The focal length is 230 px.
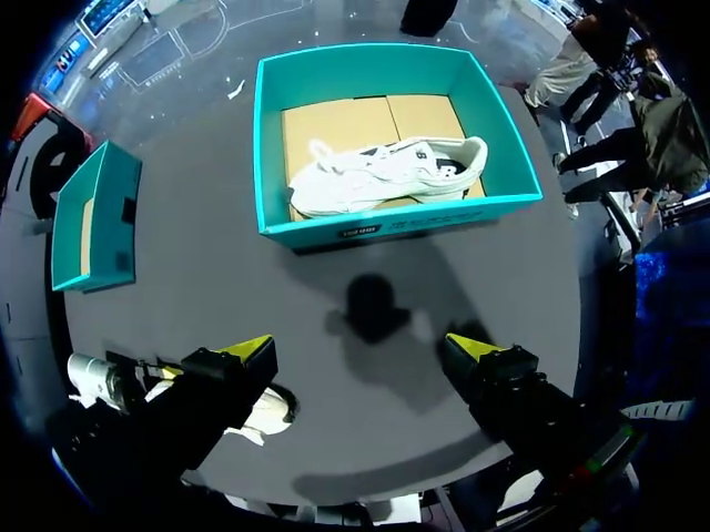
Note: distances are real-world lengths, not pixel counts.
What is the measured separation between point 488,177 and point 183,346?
0.662 meters

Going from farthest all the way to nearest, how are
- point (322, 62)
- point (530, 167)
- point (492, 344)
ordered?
point (492, 344)
point (322, 62)
point (530, 167)

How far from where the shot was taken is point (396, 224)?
0.971ft

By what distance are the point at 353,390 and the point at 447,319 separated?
0.200 meters

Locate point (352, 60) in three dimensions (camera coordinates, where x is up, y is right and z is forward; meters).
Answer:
(0.328, -0.014, 0.296)

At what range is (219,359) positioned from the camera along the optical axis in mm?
63

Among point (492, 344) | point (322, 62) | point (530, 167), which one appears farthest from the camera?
point (492, 344)

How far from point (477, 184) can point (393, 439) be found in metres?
0.511

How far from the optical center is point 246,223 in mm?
369

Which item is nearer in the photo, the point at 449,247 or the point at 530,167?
the point at 530,167

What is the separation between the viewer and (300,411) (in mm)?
341

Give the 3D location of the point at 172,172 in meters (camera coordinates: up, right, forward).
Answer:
(0.182, -0.410, 0.370)

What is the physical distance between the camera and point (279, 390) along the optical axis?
0.344 meters

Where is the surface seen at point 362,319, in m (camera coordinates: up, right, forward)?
(-0.102, 0.003, 0.363)

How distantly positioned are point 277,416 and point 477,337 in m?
0.361

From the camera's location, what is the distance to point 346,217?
9.24 inches

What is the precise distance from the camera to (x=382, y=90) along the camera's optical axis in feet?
1.252

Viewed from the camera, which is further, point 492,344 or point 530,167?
point 492,344

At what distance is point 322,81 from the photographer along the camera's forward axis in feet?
1.096

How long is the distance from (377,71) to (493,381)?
1.509ft

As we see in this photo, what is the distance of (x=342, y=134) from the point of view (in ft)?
1.269

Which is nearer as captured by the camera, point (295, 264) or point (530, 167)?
point (530, 167)

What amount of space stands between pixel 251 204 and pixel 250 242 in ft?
0.218
